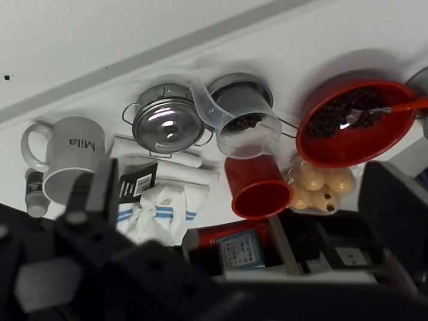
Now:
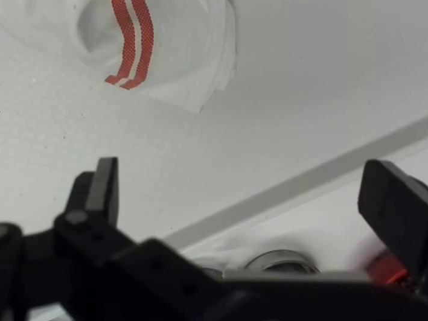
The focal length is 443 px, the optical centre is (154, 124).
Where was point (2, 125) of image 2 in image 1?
out of view
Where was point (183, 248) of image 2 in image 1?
[158, 62]
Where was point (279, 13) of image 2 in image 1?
out of view
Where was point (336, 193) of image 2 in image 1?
[295, 25]
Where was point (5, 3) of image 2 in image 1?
out of view
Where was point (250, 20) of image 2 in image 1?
out of view
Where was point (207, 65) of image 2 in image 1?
out of view
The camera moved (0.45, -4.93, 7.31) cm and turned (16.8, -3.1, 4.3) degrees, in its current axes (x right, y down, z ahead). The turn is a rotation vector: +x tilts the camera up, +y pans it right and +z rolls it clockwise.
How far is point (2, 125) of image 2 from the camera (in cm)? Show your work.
In image 1: out of view, so can't triangulate
Estimated depth ≈ 41.3 cm
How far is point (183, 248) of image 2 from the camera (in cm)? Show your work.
In image 1: (158, 62)
Lens distortion: small
With the camera's turn undone = (158, 62) rotated by (-16.8, 3.1, -4.3) degrees = (182, 192)
Parallax in y = 192 - 248 = -56 px
Pixels from centre = 192 - 124 = 68 px
Depth = (focal length · move down - pixels from centre · move ahead) / parallax = (443 · (-4.93) - 68 · 7.31) / (-56) = (-2183.99 - 497.08) / (-56) = -2681.07 / (-56) = 47.9 cm
